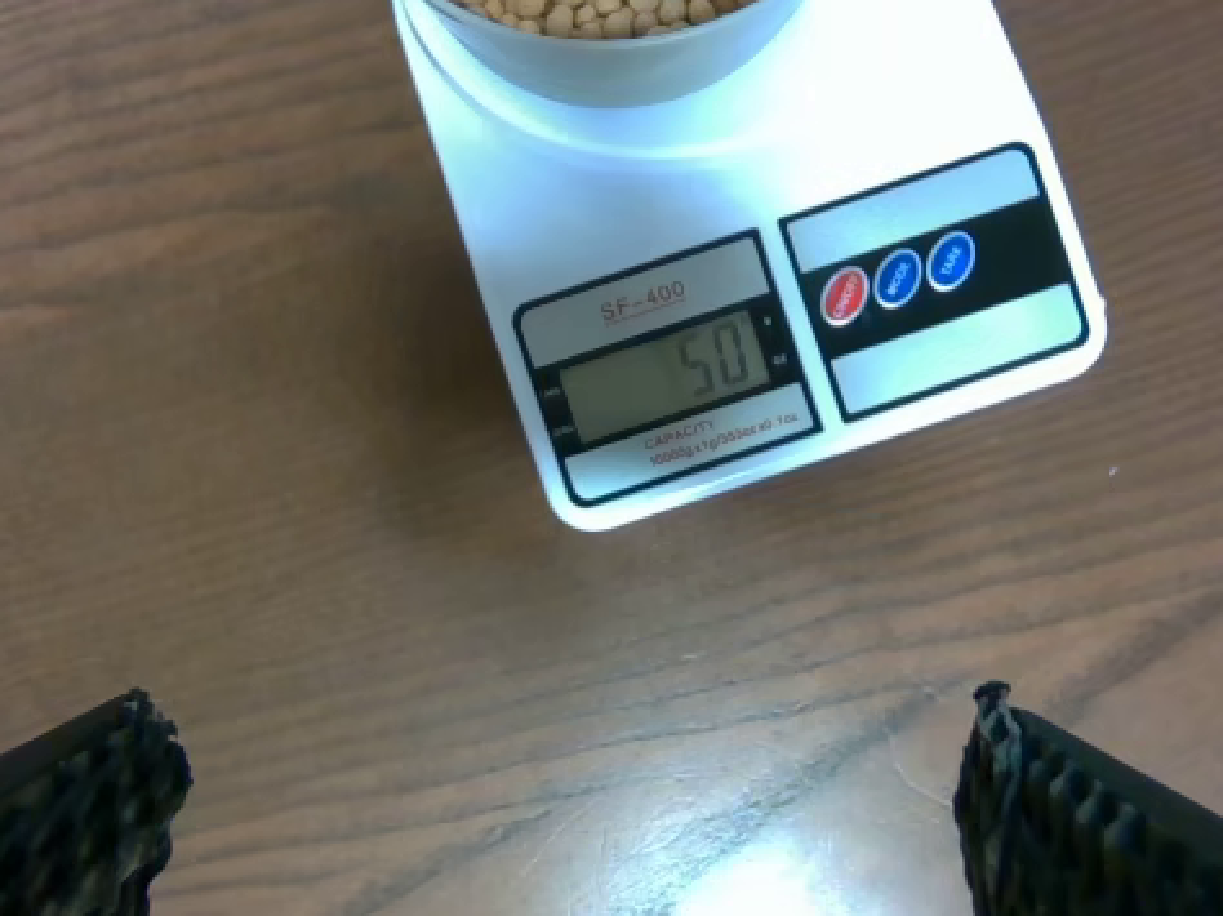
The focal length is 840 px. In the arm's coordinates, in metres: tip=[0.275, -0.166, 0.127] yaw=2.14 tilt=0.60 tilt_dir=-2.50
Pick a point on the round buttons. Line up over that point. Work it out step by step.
Round buttons: at (896, 272)
Going straight down, the gripper lands at: (596, 658)
Error right in the image ~ 0.078 m
Error up in the image ~ 0.100 m
Image right, in the arm's axes = (cos(yaw), sin(yaw)) = (cos(2.14), sin(2.14)) = (-0.539, 0.842)
Image up, in the arm's axes = (-sin(yaw), cos(yaw)) = (-0.842, -0.539)
Move = error right * image right + error up * image up = 0.078 * (-0.539, 0.842) + 0.100 * (-0.842, -0.539) = (-0.126, 0.012) m
Target = tip + move = (0.275, -0.166) + (-0.126, 0.012) = (0.149, -0.154) m
Length of the move = sqrt((-0.126)**2 + 0.012**2) = 0.127 m
Lined up to begin with (within 0.02 m)? 0.127 >= 0.02, so no
